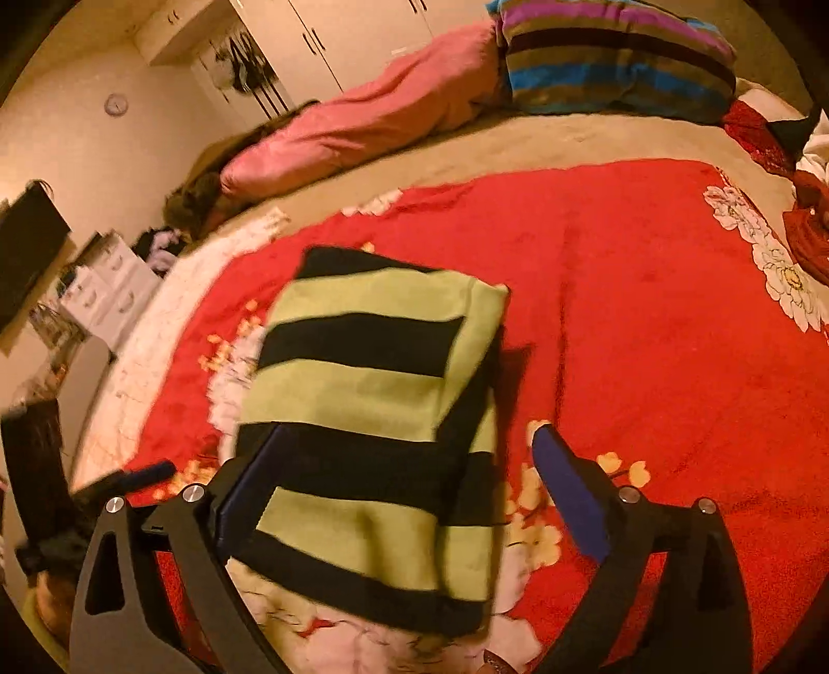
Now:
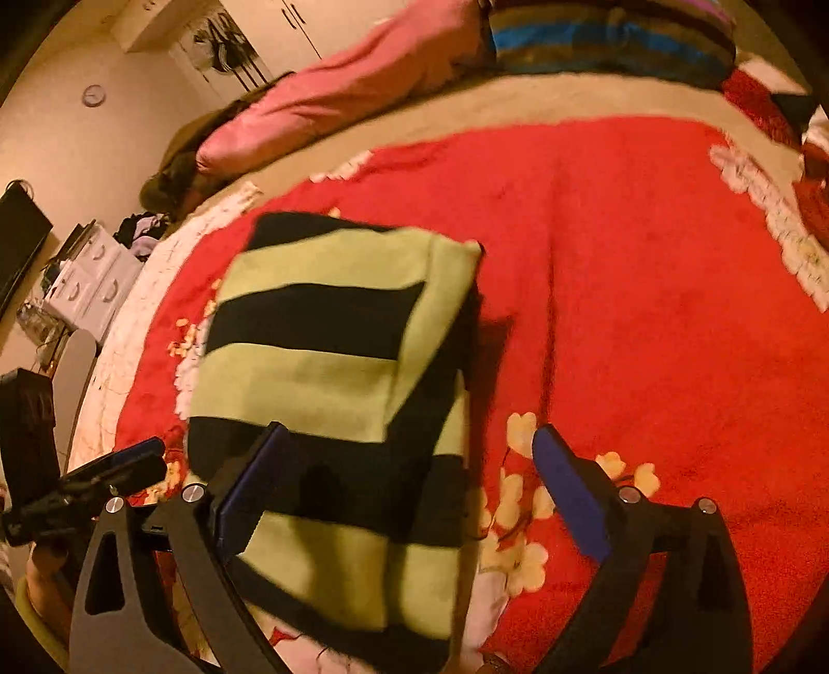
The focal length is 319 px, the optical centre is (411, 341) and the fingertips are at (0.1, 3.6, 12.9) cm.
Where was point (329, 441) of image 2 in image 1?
[387, 441]
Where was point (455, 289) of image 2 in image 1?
[488, 322]
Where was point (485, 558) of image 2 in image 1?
[511, 536]
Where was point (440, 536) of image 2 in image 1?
[476, 518]
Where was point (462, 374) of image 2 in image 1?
[492, 390]
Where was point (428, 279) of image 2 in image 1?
[467, 314]
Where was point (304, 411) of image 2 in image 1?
[366, 417]
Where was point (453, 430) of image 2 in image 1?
[485, 433]
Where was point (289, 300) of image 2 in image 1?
[346, 326]
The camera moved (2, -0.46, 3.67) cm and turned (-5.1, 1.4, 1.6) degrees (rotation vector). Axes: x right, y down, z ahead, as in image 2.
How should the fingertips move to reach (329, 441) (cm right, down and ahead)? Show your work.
Match in image 1: (387, 441)
Lens distortion: small
Without the rotation = (387, 441) rotated by (5.1, -1.4, -1.6) degrees = (382, 411)
Shift in x = 382 - 329 = 53 px
Pixels from centre = 382 - 411 = -29 px
Depth = (focal length × move right - pixels from centre × move ahead) / shift = (319 × 2 - (-29) × 3.67) / 53 = (638 - (-106.43)) / 53 = 744.43 / 53 = 14.0 cm
Right of the camera ≈ -3.8 cm
Down from the camera ≈ 4.7 cm
From the fingertips = (right, down, depth) - fingertips = (-3.8, 4.7, 14.0) - (0.1, 3.6, 12.9) = (-3.9, 1.1, 1.1) cm
Between the fingers? maybe
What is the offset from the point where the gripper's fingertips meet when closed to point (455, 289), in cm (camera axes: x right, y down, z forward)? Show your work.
Match in image 1: (488, 322)
Lens distortion: small
Without the rotation = (488, 322) rotated by (5.1, -1.4, -1.6) degrees = (480, 291)
Shift in x = 480 - 455 = 25 px
Pixels from centre = 480 - 411 = 69 px
Depth = (focal length × move right - pixels from centre × move ahead) / shift = (319 × 2 - 69 × 3.67) / 25 = (638 - 253.23) / 25 = 384.77 / 25 = 15.4 cm
Right of the camera = (x - centre x) × depth / focal length = (455 - 411) × 15.4 / 319 = 2.1 cm
Down from the camera = (y - centre y) × depth / focal length = (289 - 341) × 15.4 / 319 = -2.5 cm
From the fingertips = (right, down, depth) - fingertips = (2.1, -2.5, 15.4) - (0.1, 3.6, 12.9) = (2.0, -6.1, 2.5) cm
Between the fingers? no
